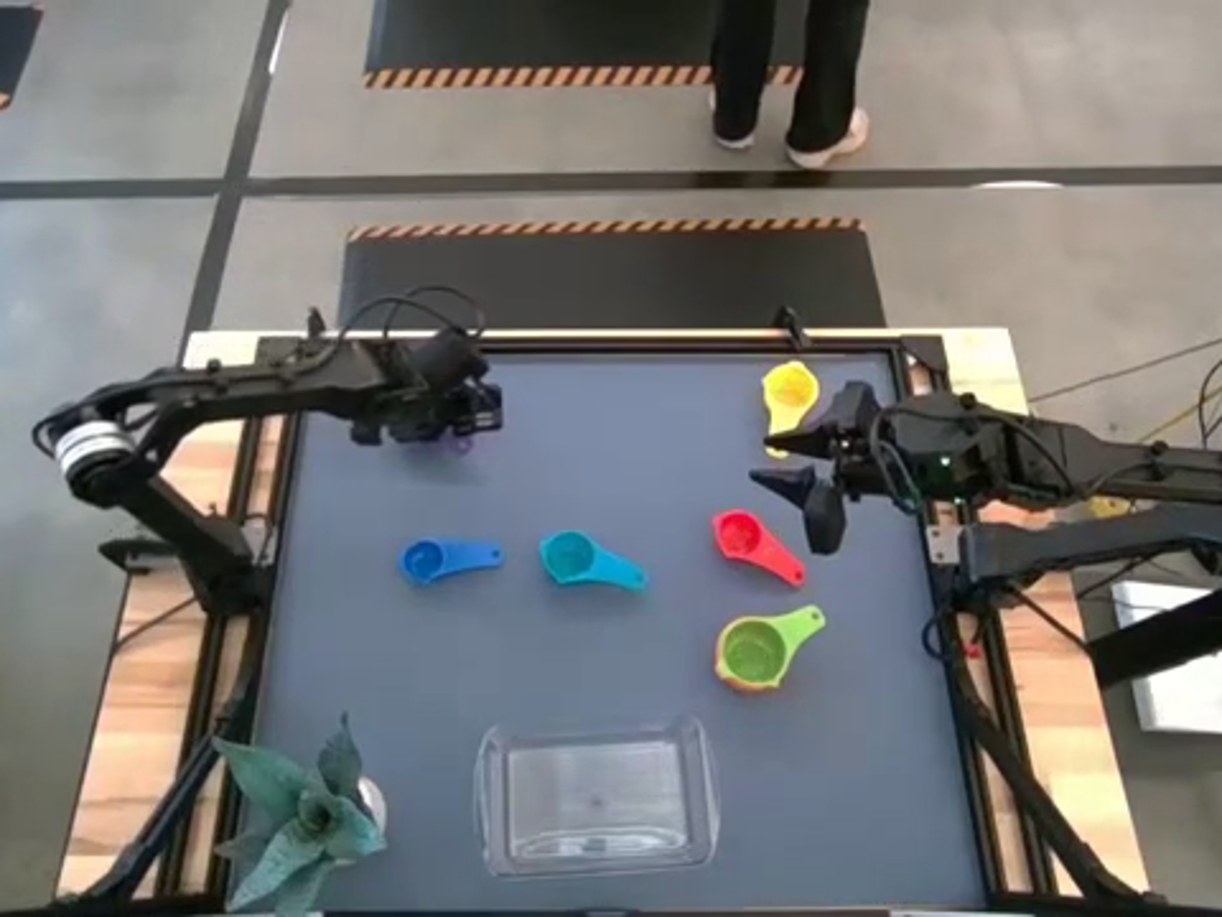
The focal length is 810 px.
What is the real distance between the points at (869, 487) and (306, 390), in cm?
53.9
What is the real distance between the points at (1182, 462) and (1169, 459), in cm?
1.0
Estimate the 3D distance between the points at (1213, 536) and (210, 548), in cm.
101.2
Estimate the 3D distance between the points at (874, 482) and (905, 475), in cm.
2.8
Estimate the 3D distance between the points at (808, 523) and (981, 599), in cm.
33.0
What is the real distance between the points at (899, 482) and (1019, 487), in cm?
9.9
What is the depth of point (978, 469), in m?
0.687
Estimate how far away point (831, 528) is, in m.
0.723
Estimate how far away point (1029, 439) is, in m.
0.696
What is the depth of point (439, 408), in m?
0.959
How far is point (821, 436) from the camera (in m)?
0.816
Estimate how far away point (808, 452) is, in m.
0.835
